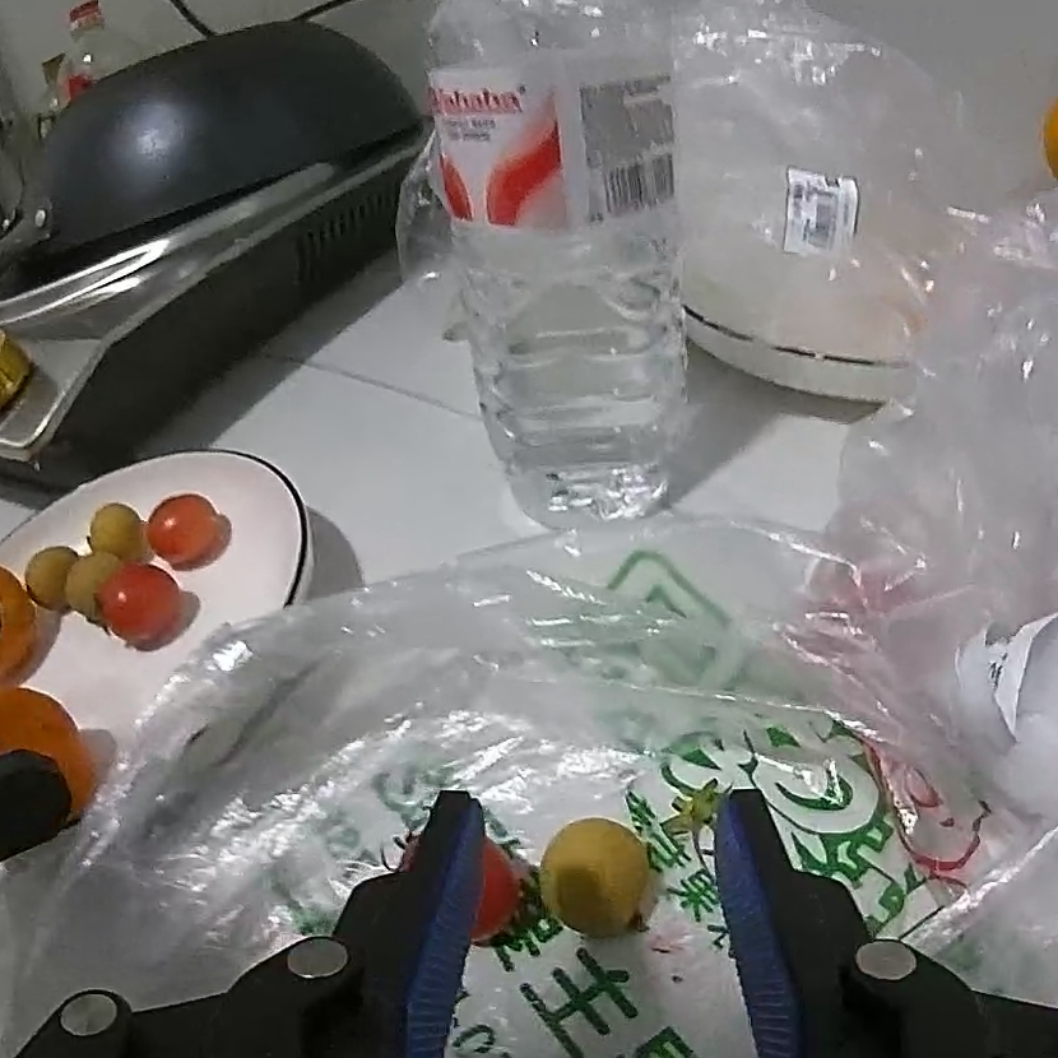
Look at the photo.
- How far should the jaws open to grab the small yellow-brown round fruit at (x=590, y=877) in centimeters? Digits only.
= 2.4
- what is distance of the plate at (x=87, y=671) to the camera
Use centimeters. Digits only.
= 23.7
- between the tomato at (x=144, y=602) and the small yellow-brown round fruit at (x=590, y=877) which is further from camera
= tomato
